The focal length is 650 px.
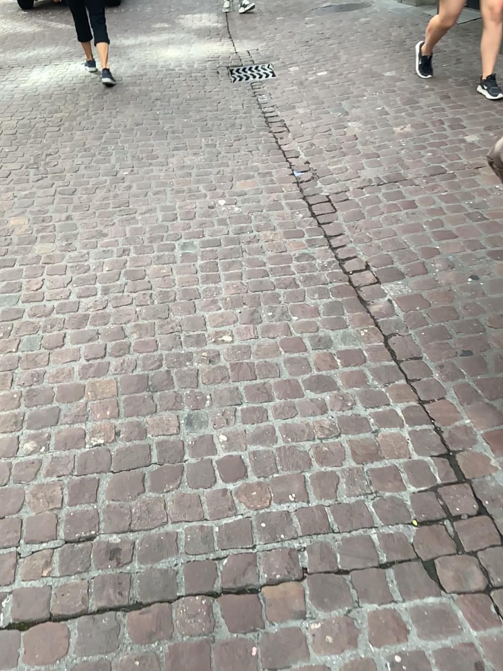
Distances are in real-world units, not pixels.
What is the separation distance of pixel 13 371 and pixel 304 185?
1.89 meters

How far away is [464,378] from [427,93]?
3.06 meters

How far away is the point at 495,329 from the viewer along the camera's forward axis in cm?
231

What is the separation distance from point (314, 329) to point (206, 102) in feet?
9.91

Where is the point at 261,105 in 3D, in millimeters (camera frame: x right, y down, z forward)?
(77, -1687, 4696)

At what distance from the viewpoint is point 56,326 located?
8.21 ft

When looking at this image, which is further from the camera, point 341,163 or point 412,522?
point 341,163

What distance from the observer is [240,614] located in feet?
5.00

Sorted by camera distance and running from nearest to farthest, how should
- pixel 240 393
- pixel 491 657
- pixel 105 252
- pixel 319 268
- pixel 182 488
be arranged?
1. pixel 491 657
2. pixel 182 488
3. pixel 240 393
4. pixel 319 268
5. pixel 105 252

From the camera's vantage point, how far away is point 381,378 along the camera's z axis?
2.20 m

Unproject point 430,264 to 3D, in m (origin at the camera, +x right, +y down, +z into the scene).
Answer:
(0.74, -0.29, 2.71)

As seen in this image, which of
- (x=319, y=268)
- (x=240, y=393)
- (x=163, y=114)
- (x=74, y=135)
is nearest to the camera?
(x=240, y=393)

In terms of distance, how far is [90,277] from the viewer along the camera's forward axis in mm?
2797

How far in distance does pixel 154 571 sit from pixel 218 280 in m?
1.38

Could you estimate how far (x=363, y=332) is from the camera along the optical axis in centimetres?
240

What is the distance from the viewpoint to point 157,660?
1.45 m

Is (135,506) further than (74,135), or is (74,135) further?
(74,135)

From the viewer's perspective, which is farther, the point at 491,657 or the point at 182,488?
the point at 182,488

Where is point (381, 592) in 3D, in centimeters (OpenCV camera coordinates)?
(30, 60, 156)

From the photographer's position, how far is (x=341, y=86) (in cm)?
487

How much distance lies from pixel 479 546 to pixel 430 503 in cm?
16

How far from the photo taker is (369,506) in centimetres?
177

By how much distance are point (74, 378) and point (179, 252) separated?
92cm
